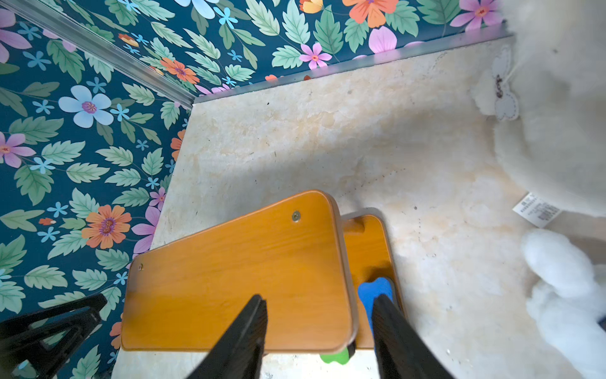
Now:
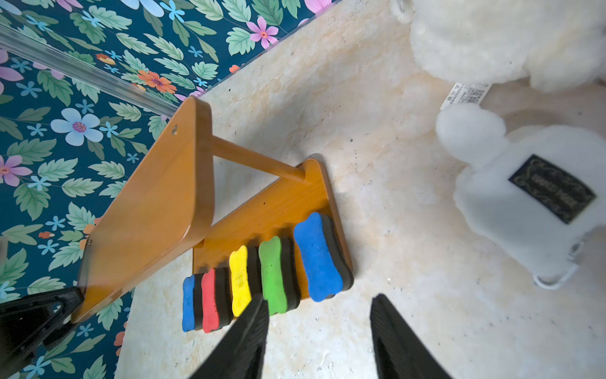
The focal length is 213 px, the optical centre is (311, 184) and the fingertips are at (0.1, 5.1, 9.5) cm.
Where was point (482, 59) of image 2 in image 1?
[580, 203]
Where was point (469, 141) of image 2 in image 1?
[560, 273]
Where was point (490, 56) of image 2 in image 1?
[588, 205]
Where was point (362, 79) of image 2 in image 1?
[431, 150]
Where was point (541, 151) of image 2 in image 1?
out of view
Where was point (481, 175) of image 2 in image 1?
[568, 306]
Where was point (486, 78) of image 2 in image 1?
[572, 210]
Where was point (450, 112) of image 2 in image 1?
[543, 240]
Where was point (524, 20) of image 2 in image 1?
out of view
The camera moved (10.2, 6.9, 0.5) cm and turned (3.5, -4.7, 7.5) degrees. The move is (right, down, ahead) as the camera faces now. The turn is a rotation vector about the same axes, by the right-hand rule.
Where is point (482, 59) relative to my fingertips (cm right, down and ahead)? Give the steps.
In image 1: (580, 203)
Lens distortion: small
Corrected for the turn = (580, 203) rotated by (-3.5, 4.7, -7.5) degrees = (633, 178)
Parallax in x = 633 − 482 = 151 px
Pixels from centre = 633 − 311 = 322 px
Depth = (focal length × move right − pixels from centre × move ahead) ÷ parallax = (213 × 10.2 − 322 × 0.5) ÷ 151 = (2172.6 − 161) ÷ 151 = 2011.6 ÷ 151 = 13.3 cm
Right of the camera ≈ 10.7 cm
Down from the camera ≈ -7.3 cm
Offset = (right, down, depth) − fingertips = (10.7, -7.3, 13.3) − (0.1, 5.1, 9.5) = (10.6, -12.4, 3.8) cm
Between the fingers? no
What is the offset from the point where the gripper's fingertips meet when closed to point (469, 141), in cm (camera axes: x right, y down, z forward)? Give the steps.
In image 1: (560, 273)
Lens distortion: small
Corrected for the turn = (560, 273) rotated by (-3.5, 4.7, -7.5) degrees = (626, 260)
Parallax in x = 626 − 469 = 157 px
Pixels from centre = 626 − 311 = 315 px
Depth = (focal length × move right − pixels from centre × move ahead) ÷ parallax = (213 × 10.2 − 315 × 0.5) ÷ 157 = (2172.6 − 157.5) ÷ 157 = 2015.1 ÷ 157 = 12.8 cm
Right of the camera ≈ 9.5 cm
Down from the camera ≈ -2.4 cm
Offset = (right, down, depth) − fingertips = (9.5, -2.4, 12.8) − (0.1, 5.1, 9.5) = (9.4, -7.5, 3.3) cm
Between the fingers? no
